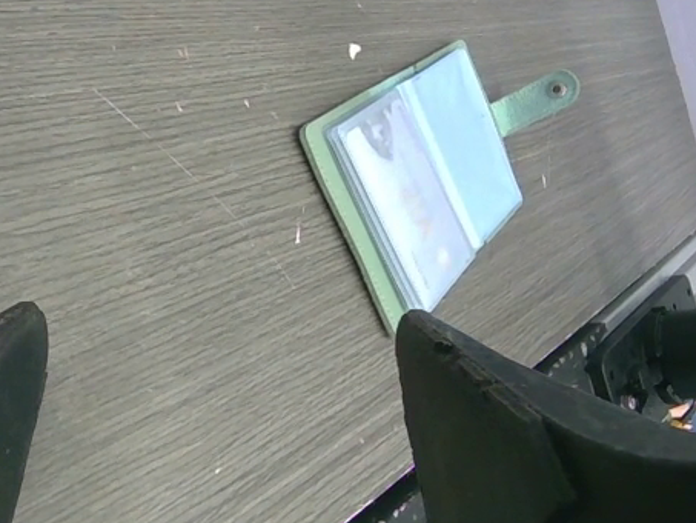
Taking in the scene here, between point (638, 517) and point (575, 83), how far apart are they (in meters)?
0.367

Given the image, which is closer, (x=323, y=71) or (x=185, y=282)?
(x=185, y=282)

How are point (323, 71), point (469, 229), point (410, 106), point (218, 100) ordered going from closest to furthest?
point (218, 100), point (323, 71), point (410, 106), point (469, 229)

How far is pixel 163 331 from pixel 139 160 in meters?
0.059

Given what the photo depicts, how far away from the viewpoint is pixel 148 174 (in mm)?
222

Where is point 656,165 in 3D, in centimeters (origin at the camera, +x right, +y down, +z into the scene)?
(26.2, -8.4, 62.2)

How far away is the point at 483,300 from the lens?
0.374 m

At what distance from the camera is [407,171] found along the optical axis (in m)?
0.319

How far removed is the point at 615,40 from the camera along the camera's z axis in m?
0.599

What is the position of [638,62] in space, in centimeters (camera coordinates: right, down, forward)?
(25.4, -17.7, 63.4)

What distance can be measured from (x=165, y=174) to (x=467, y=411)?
0.155 meters

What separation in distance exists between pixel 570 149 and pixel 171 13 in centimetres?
33.3

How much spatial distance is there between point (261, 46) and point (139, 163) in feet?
0.282

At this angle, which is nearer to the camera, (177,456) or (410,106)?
(177,456)

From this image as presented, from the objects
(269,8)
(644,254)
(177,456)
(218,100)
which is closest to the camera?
(177,456)

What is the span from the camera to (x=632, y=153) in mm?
582

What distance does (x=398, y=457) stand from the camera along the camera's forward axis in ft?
0.990

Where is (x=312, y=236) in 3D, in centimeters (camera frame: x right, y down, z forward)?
(-1.6, -1.1, 28.1)

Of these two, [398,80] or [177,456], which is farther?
[398,80]

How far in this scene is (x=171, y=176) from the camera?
230 mm

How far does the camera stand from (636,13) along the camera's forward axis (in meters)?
0.653

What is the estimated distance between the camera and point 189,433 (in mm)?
221

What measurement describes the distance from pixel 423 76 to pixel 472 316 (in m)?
0.126
